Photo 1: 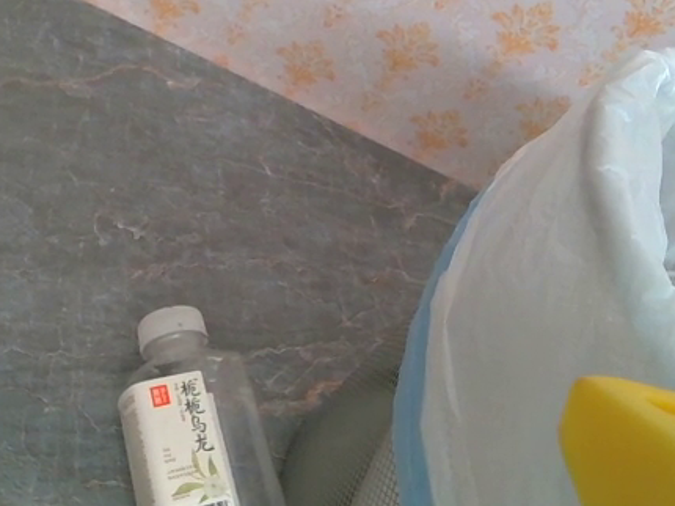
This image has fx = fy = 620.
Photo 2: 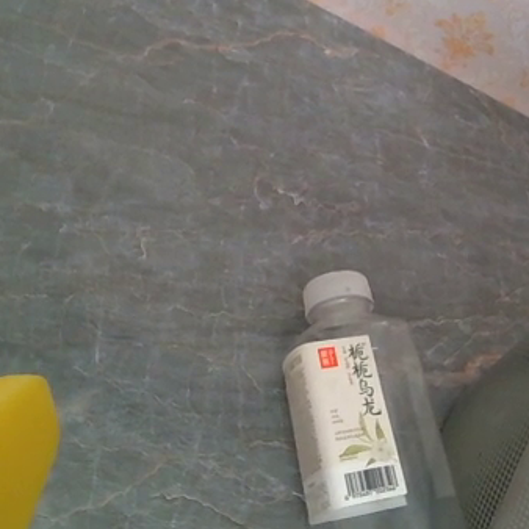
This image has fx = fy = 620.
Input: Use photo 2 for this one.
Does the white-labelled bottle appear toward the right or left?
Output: Right
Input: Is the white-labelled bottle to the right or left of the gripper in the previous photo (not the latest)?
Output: Left
